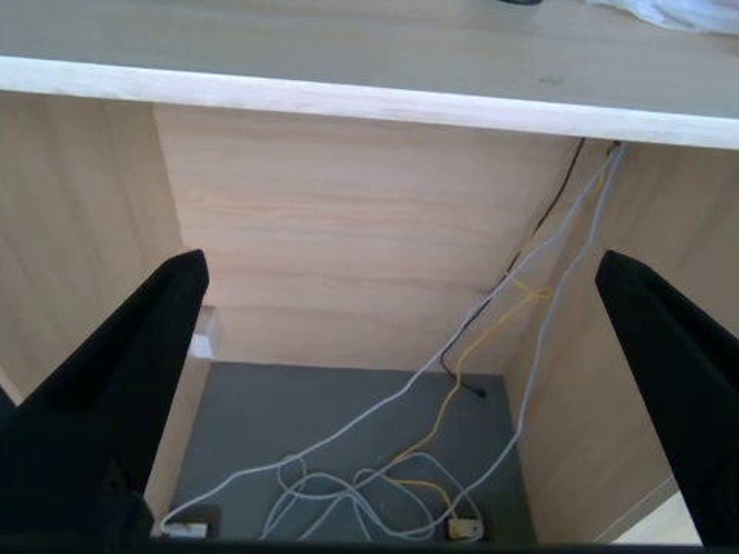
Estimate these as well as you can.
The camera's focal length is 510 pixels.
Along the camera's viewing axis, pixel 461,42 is 332 millimeters out.
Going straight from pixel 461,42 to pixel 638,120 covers 127 millimeters.
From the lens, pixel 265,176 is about 894 millimeters away.
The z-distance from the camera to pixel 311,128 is 833 millimeters.
